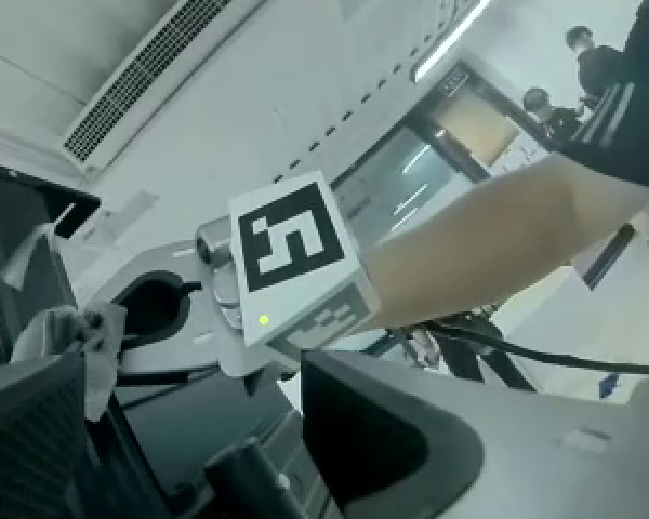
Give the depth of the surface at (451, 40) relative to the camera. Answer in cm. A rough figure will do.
248
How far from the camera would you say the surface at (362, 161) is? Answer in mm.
3937
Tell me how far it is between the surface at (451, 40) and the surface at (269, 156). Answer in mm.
1892
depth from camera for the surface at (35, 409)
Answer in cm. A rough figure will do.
5
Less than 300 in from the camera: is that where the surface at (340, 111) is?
yes
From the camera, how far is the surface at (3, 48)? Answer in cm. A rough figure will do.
64
